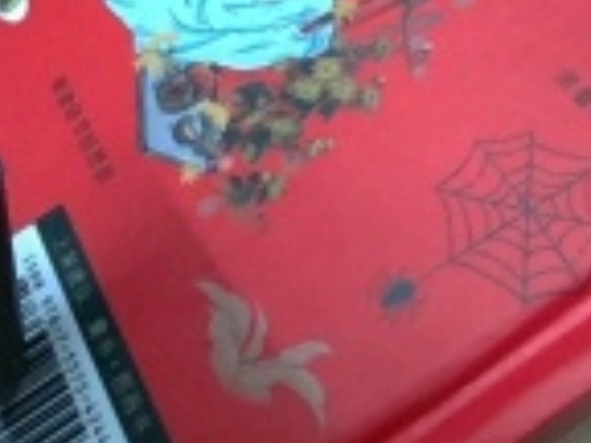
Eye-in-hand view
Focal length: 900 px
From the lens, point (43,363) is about 9.5 cm away.
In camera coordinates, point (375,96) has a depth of 9.4 cm.
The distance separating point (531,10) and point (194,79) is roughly 3.9 cm.
